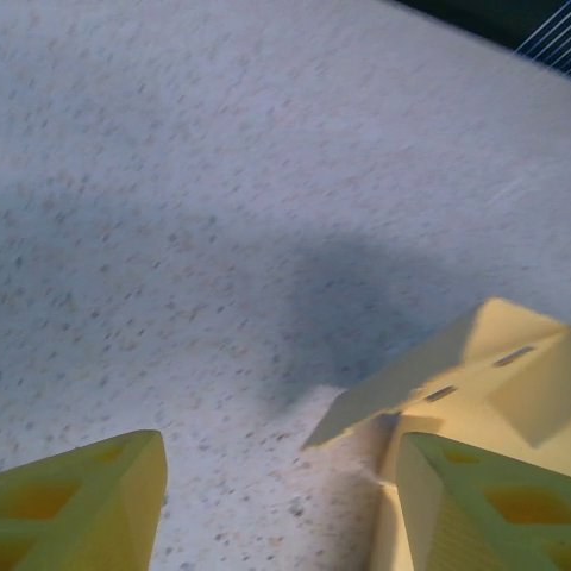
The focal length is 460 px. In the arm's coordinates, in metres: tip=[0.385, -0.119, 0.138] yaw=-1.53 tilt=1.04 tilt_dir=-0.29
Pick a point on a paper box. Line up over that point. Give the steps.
Paper box: at (514, 383)
Where the gripper would land: (139, 489)
Offset right in the image ~ 0.125 m
Offset up in the image ~ 0.039 m
Image right, in the arm's axes = (cos(yaw), sin(yaw)) = (cos(-1.53), sin(-1.53)) = (0.041, -0.999)
Image up, in the arm's axes = (-sin(yaw), cos(yaw)) = (0.999, 0.041)
Move = offset right * image right + offset up * image up = 0.125 * (0.041, -0.999) + 0.039 * (0.999, 0.041) = (0.044, -0.123) m
Target = tip + move = (0.385, -0.119) + (0.044, -0.123) = (0.429, -0.242) m
Length of the move = sqrt(0.044**2 + (-0.123)**2) = 0.131 m
Lined up before moving (within 0.02 m)? 0.131 >= 0.02, so no
